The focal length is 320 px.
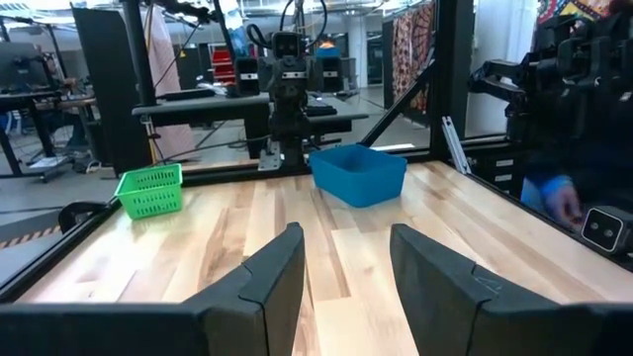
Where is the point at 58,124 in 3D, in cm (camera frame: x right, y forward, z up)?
(-343.5, 417.9, 75.1)

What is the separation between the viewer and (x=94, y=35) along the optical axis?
2930 mm

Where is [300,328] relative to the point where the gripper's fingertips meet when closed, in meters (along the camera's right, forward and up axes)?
(-0.029, 0.209, -0.128)

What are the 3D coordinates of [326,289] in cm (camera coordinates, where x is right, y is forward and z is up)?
(0.9, 37.0, -12.5)

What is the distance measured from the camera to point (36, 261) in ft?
1.454

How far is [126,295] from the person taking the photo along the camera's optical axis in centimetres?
38.4

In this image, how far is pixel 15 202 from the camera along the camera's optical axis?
121.42 inches

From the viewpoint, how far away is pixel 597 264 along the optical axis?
1.233 ft

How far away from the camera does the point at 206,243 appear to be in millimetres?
489

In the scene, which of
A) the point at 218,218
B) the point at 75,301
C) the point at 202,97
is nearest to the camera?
the point at 75,301

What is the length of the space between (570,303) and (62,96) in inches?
197.54

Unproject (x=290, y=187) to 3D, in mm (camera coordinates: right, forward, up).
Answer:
(-62, 687, -14)

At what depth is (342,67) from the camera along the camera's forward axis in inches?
22.63

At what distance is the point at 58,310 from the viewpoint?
35 millimetres

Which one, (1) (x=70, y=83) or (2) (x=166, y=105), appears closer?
(2) (x=166, y=105)

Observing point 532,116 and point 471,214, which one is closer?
point 471,214

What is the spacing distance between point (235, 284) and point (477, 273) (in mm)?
52

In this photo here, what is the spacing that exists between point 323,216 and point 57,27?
5322 millimetres

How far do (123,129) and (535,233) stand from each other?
12.270 ft

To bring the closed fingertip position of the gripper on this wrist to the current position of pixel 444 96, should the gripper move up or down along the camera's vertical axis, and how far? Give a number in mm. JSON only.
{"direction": "up", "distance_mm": 214}

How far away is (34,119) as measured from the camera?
3.738 metres

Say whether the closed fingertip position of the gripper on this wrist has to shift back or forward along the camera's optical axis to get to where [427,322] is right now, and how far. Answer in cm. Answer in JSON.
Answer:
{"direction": "back", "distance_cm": 3.1}

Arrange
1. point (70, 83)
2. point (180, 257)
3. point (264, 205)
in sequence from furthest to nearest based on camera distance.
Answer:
1. point (70, 83)
2. point (264, 205)
3. point (180, 257)

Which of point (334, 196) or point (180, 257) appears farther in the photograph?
point (334, 196)

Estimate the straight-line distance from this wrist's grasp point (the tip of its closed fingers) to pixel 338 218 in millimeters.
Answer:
430

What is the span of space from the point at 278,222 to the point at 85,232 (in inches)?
12.80
